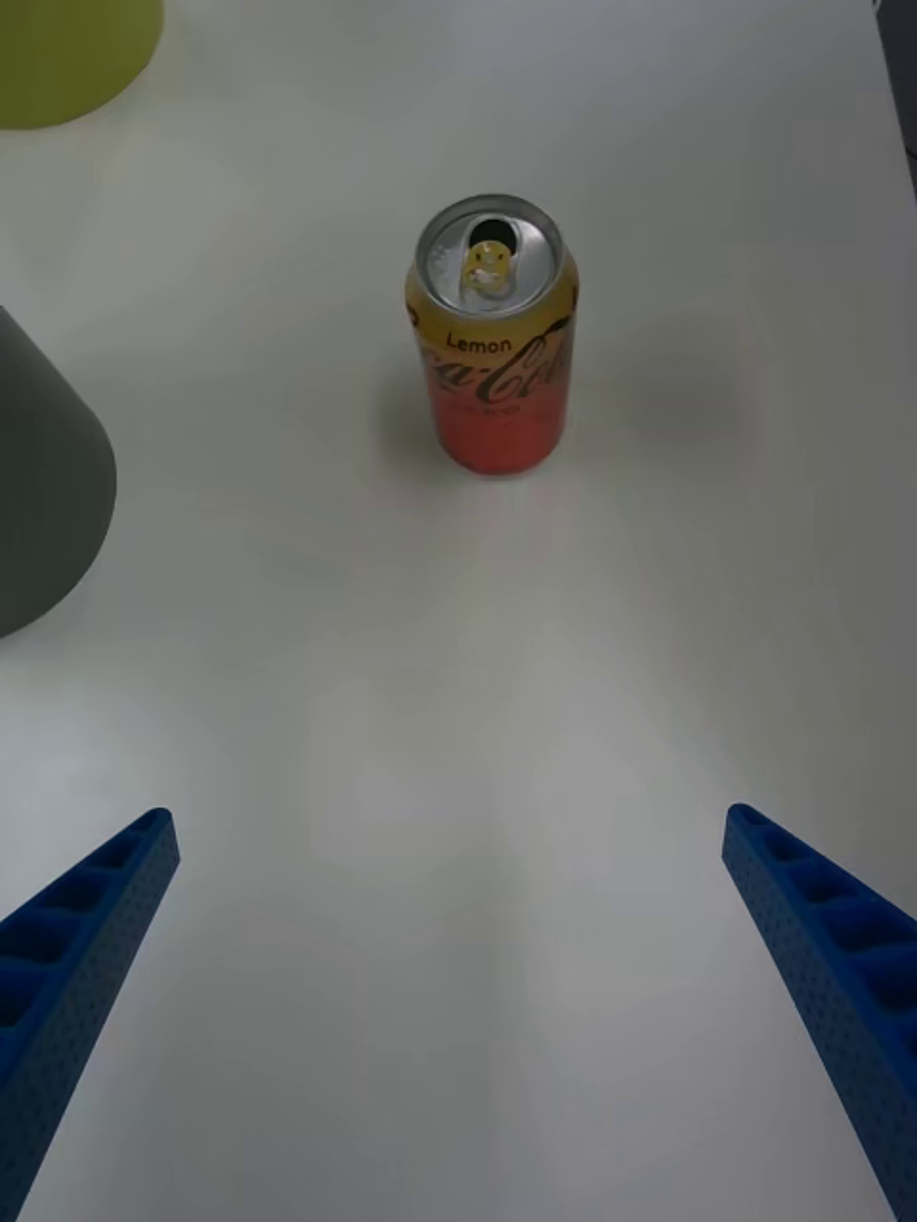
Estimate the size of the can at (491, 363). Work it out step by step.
Real span: about 12.4 cm
Edge pixels: (491, 195), (491, 474)
Span in the image = 474 - 195 = 279 px
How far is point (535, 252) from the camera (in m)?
0.266
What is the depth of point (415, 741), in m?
0.344
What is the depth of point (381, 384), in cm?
39.7
